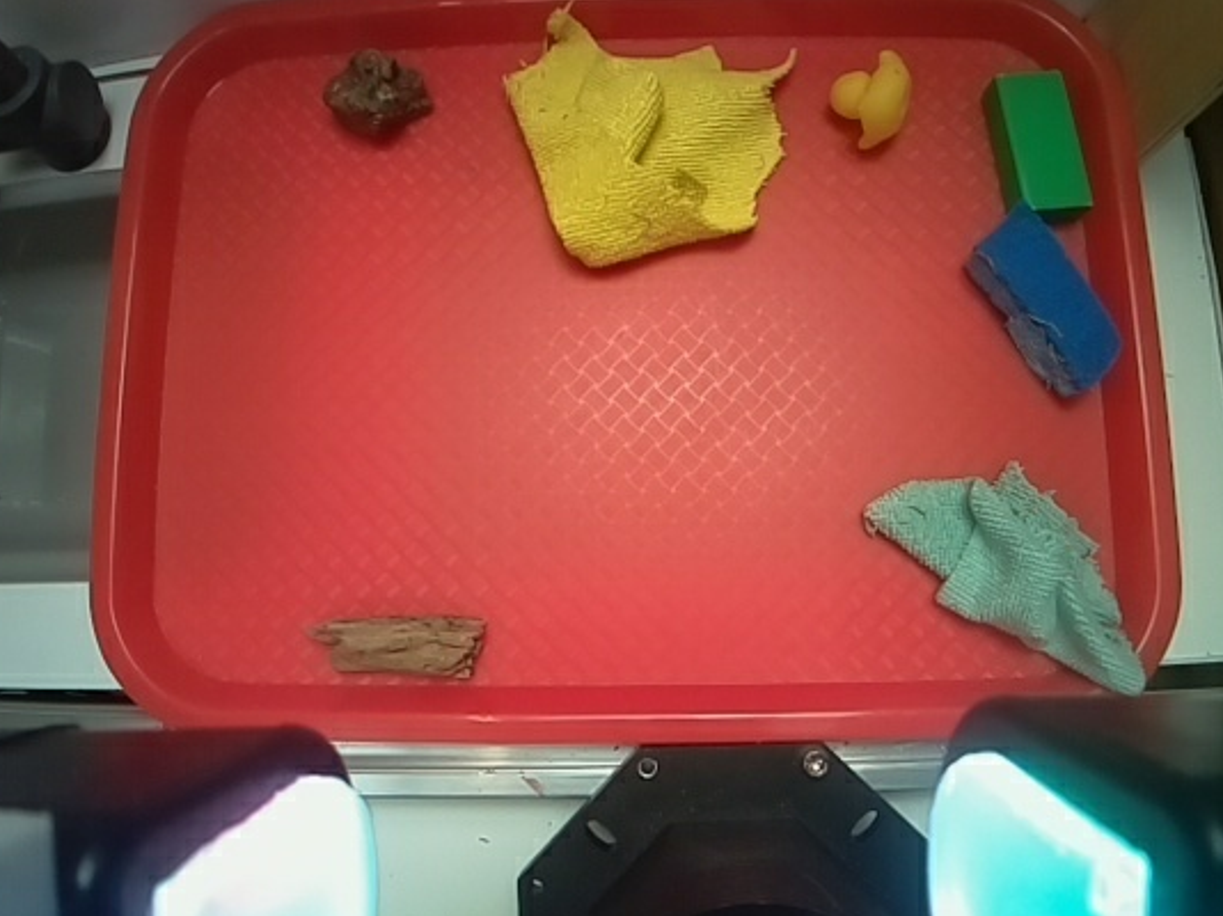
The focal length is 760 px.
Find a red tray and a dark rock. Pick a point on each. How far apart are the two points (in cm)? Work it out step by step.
Red tray: pixel (502, 445), depth ≈ 30.2 cm
Dark rock: pixel (379, 95), depth ≈ 30.5 cm
Gap in the image plane ≈ 15.5 cm
Depth gap = 30.5 − 30.2 = 0.3 cm
Total distance = √(gap in the image plane² + depth gap²) = √(15.5² + 0.3²) = 15.5 cm
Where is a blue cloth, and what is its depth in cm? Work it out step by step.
Location: (1001, 566)
Opposite edges: (981, 622), (1079, 525)
Span in pixels = √((1079 − 981)² + (622 − 525)²) = 138 px
True span ≈ 5.3 cm
Distance = focal length × true span / span in pixels = 760 × 5.3 / 138 = 29.2 cm
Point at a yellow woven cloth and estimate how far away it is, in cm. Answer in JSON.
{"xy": [640, 147], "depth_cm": 29.9}
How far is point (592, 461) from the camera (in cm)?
30.0
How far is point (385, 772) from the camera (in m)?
0.295
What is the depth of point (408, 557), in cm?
29.7
